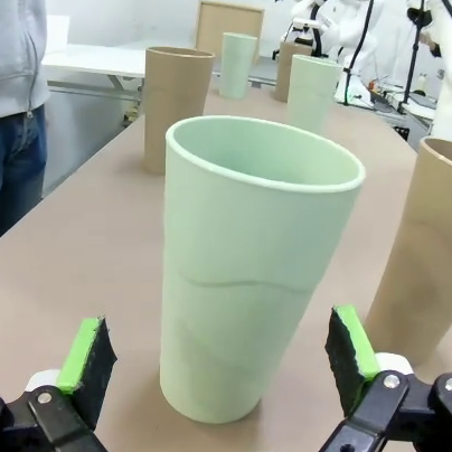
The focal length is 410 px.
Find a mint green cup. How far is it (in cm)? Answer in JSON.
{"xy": [262, 192], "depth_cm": 13.9}
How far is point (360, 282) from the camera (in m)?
0.36
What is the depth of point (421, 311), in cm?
24.0
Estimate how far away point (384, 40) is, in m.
3.06
